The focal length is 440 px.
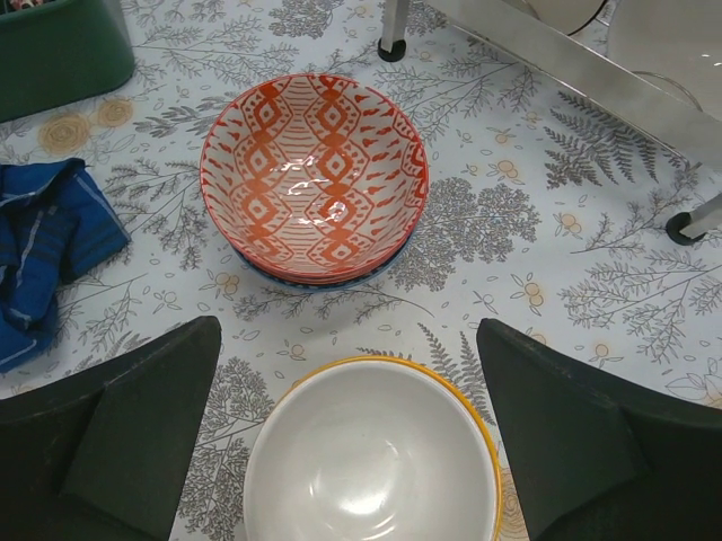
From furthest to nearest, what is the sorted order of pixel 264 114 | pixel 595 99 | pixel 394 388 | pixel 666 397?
pixel 595 99 → pixel 264 114 → pixel 394 388 → pixel 666 397

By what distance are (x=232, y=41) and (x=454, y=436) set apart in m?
0.346

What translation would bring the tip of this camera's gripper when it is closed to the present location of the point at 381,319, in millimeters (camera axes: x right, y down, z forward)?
(21, 12, 144)

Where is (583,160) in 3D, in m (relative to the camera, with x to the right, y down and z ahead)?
(0.174, -0.086, 0.330)

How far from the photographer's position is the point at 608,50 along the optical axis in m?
0.286

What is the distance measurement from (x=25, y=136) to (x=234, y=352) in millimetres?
241

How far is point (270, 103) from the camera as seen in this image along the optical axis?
0.810 feet

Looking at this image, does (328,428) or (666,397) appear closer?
(666,397)

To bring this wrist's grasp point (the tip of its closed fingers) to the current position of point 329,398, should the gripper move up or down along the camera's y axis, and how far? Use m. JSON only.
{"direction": "down", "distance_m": 0.045}

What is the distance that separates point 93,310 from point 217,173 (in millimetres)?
144

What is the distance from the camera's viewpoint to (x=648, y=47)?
28.6 cm

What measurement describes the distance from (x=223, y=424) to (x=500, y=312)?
0.192 metres

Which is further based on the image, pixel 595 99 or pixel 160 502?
pixel 595 99

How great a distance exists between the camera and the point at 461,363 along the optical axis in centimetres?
28.4

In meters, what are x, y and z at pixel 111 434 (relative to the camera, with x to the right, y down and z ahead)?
(-0.046, 0.031, 0.084)

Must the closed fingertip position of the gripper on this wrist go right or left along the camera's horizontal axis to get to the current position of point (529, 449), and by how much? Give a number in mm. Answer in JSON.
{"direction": "right", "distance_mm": 45}

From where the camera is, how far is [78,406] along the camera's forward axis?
0.075 meters

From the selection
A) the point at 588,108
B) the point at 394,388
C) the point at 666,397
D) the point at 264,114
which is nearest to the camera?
the point at 666,397

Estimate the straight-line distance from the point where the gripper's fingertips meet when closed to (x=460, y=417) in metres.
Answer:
0.101

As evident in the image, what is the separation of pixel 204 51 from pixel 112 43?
2.80 inches

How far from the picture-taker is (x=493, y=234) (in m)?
0.312

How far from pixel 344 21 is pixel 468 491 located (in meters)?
0.362

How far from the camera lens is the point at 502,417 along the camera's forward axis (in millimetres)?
126

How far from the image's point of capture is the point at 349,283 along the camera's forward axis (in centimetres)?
23.9

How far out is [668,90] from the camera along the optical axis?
297mm

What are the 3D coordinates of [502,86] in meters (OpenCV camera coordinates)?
(0.120, -0.151, 0.351)

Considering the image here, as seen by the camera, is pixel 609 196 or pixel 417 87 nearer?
pixel 609 196
